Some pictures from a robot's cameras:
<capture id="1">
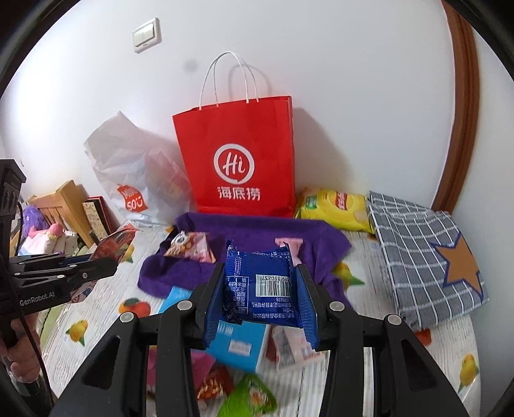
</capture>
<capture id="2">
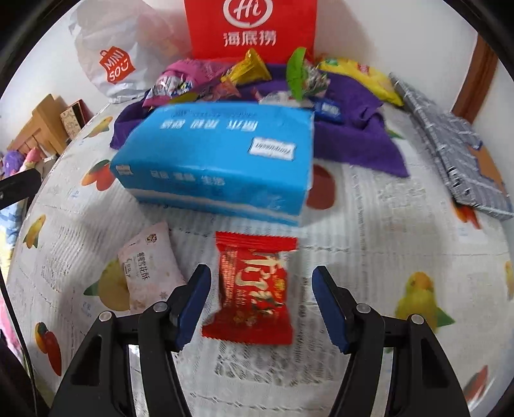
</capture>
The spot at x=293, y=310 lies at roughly 12 centimetres from the camera.
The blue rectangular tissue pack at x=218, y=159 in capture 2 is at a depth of 11 centimetres.
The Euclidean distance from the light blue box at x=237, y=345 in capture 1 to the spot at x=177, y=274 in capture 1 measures 21 centimetres.
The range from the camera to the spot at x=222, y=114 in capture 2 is 13 centimetres.
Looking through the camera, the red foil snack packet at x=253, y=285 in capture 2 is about 11 centimetres away.
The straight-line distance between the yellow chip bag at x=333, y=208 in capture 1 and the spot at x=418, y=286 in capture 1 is 25 centimetres.
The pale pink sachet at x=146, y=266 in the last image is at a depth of 12 centimetres.
